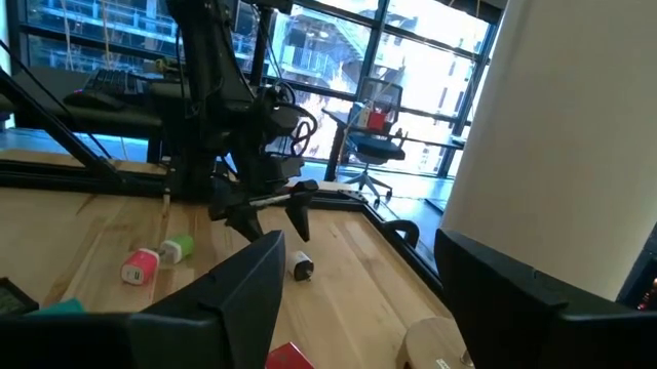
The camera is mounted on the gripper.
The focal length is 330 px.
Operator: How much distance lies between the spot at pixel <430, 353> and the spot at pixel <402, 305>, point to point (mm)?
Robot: Straight line: 124 millimeters.
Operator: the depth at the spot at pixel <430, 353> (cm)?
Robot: It's about 36.3 centimeters away.
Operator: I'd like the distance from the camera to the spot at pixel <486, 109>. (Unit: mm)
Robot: 276 millimeters from the camera.
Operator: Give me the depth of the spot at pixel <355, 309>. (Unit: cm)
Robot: Looks like 45.5 centimeters.
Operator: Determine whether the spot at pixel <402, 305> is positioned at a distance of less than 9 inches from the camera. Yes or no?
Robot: No
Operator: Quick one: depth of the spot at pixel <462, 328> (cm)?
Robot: Approximately 8.9 centimeters.
